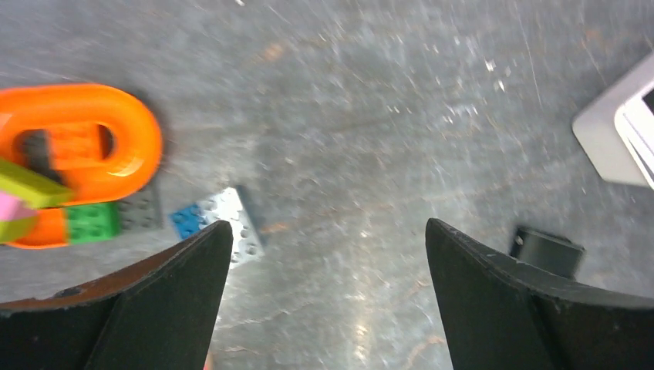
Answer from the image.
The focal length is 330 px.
What's the depth to the surface at (138,213)?
=> 29.6 cm
What's the depth to the surface at (55,80)?
=> 28.8 cm
What's the depth to the surface at (27,278)?
=> 28.9 cm
What's the depth to the surface at (155,283)?
=> 8.5 cm
What's the depth to the surface at (321,215)?
=> 33.4 cm
